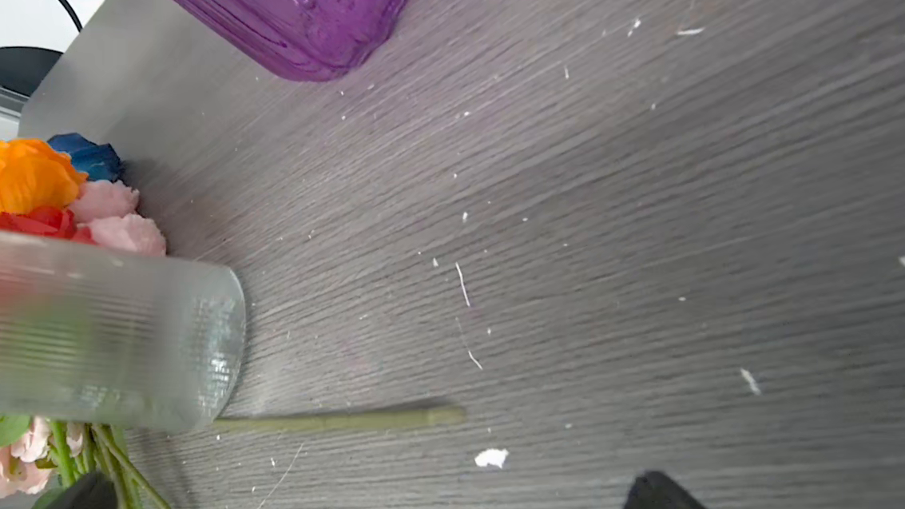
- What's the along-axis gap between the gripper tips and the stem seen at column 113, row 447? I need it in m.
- 0.179 meters
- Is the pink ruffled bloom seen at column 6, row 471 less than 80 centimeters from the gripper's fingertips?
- yes
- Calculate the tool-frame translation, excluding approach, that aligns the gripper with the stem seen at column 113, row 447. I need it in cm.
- 16.6 centimeters left, then 20.7 centimeters down
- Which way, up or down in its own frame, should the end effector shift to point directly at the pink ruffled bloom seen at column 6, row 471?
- down
